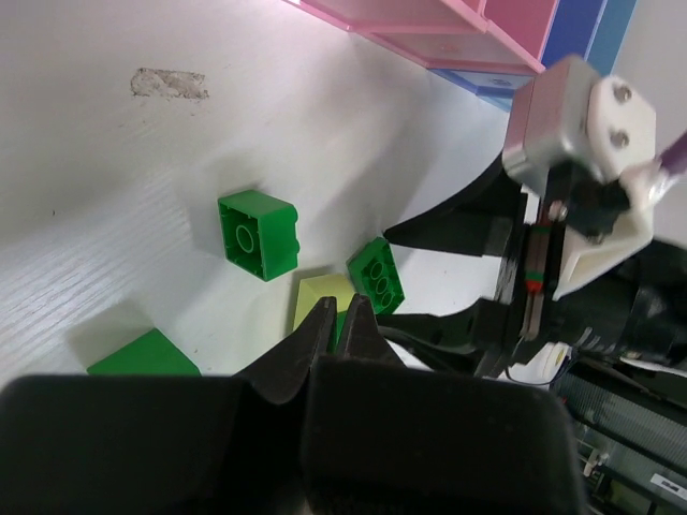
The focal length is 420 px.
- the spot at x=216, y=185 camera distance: 18.8 centimeters
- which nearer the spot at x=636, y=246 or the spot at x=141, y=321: the spot at x=636, y=246
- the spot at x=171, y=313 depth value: 19.2 centimeters
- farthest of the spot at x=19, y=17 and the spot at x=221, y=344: the spot at x=221, y=344
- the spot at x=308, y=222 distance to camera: 23.8 centimeters
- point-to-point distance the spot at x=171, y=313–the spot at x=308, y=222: 8.8 centimeters
